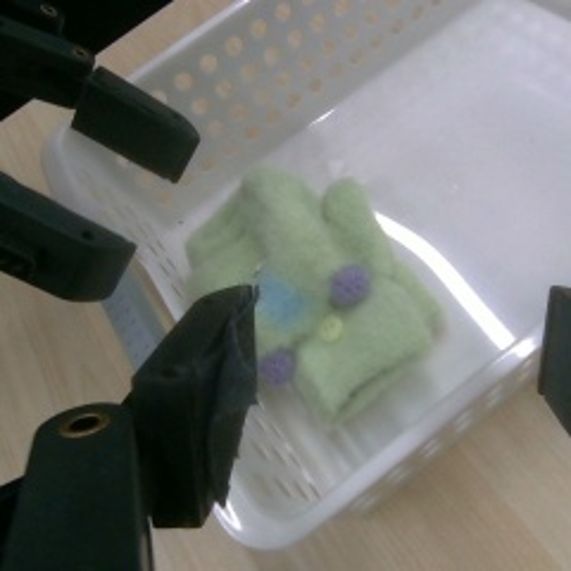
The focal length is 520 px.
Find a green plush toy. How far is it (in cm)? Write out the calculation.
Position in the image: (346, 317)
Edges: (237, 193), (392, 380)
Apparent span = sqrt((392 - 237)^2 + (380 - 193)^2) = 243 px
Physical span: about 10.6 cm
Distance = focal length * physical span / apparent span = 520 * 10.6 / 243 = 22.7 cm
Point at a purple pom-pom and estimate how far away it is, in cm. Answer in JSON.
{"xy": [350, 279], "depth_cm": 20.5}
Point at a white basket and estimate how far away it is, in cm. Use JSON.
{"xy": [557, 129], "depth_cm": 26.8}
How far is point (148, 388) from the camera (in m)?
0.066
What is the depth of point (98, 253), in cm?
12.6
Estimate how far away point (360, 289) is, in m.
0.206
